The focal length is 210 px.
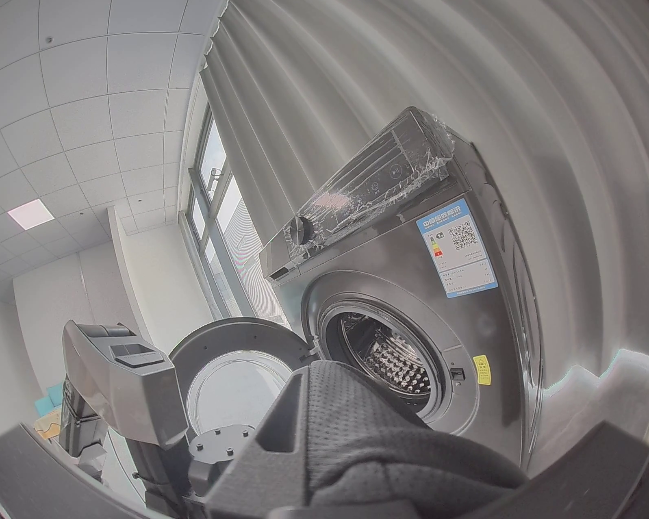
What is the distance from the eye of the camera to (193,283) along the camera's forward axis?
3.53m

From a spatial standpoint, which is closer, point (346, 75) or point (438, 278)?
point (438, 278)

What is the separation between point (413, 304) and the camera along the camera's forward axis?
30.2 cm

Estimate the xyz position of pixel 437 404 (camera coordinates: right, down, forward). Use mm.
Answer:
(209, 263, 314)

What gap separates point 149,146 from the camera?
6.130ft

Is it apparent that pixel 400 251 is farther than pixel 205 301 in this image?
No

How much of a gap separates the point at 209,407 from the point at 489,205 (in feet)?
2.23

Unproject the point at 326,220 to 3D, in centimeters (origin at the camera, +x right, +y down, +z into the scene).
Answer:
(0.3, -6.8, 36.7)

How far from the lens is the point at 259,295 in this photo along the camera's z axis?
2.46m

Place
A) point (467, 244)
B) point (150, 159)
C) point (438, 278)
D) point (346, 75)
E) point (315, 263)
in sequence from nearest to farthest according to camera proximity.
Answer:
point (467, 244), point (438, 278), point (315, 263), point (346, 75), point (150, 159)

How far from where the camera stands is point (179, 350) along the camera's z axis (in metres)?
0.41

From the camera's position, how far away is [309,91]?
785 mm

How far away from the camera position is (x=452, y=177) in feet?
0.68

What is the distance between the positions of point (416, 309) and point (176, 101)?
273.9cm

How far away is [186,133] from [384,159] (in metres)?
2.89

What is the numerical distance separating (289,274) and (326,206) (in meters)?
0.23

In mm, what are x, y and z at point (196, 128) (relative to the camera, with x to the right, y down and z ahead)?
(-1559, -1633, 2077)

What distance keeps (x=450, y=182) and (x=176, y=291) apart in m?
4.25

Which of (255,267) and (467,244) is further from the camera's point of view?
(255,267)

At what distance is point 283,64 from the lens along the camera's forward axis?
797 millimetres

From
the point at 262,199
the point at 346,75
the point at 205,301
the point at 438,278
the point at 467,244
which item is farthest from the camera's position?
the point at 205,301

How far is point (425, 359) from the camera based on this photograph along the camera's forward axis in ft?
1.02

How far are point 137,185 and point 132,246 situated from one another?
1.41 metres
